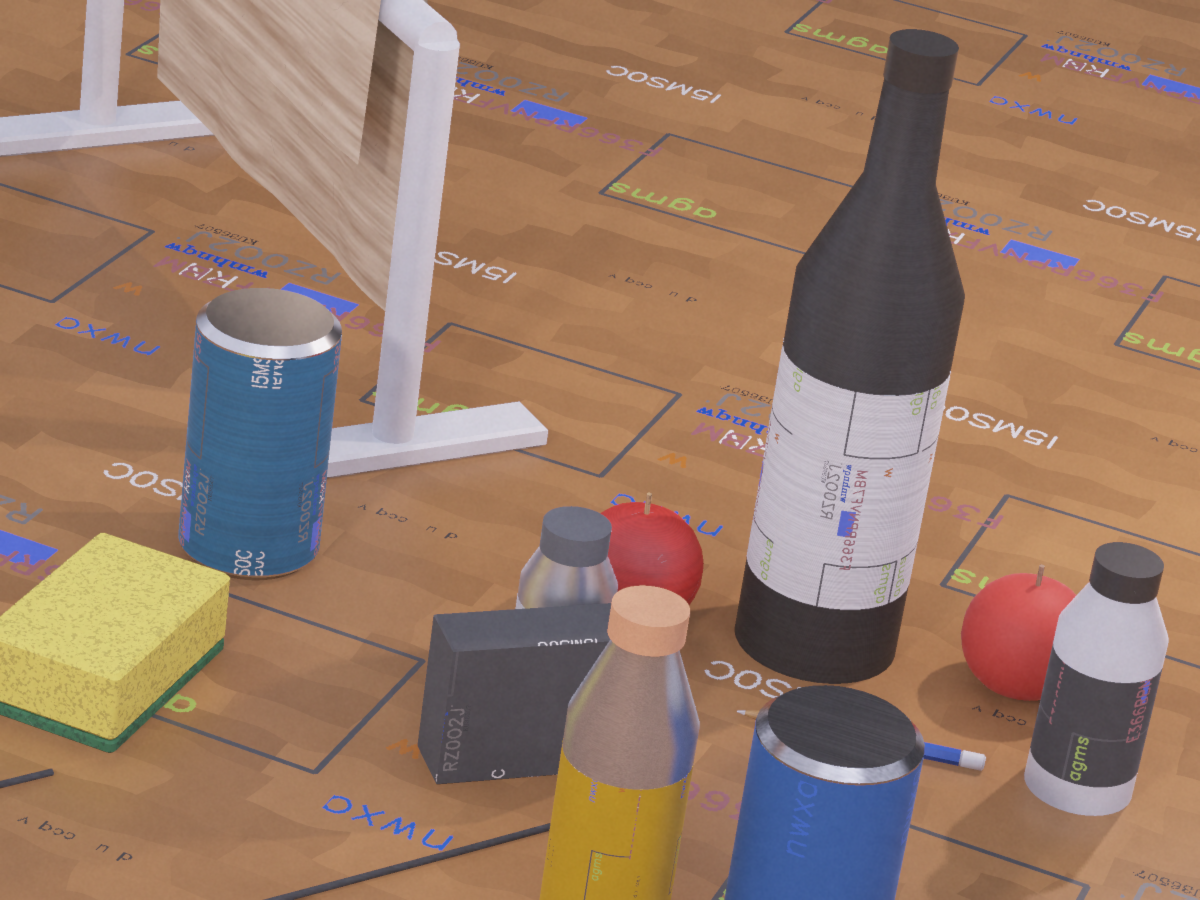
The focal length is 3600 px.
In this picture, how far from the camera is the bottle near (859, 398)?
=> 1.58m
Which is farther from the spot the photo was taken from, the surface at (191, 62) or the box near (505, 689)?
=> The surface at (191, 62)
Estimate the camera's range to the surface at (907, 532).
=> 1.62m
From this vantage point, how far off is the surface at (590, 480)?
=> 1.79m
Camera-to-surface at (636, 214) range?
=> 2.07m
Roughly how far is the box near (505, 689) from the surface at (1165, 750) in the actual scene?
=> 0.32m
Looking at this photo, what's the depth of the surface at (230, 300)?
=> 1.64m
